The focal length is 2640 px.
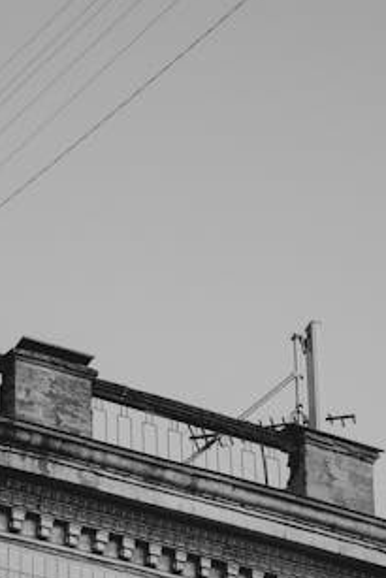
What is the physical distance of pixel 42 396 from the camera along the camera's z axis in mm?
28575

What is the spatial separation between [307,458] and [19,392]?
157 inches

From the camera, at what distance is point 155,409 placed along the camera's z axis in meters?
29.7

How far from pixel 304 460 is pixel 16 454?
4.40 meters

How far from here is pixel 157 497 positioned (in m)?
28.4

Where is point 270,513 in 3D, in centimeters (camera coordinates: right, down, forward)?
(86, 249, 2927)

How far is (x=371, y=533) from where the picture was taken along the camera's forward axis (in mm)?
30173

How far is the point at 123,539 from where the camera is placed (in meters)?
28.5

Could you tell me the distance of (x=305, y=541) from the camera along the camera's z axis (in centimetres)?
2956

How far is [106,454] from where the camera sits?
28075mm

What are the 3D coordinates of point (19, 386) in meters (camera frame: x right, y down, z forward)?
(-1.86, 1.05, 28.44)

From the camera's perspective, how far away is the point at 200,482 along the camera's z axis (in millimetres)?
28743

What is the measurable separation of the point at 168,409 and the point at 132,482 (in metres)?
1.74

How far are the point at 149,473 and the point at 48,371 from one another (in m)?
1.59

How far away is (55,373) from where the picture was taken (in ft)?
94.5

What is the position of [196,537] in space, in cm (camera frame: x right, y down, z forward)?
(4, 273, 2898)

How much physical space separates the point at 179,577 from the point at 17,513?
213cm
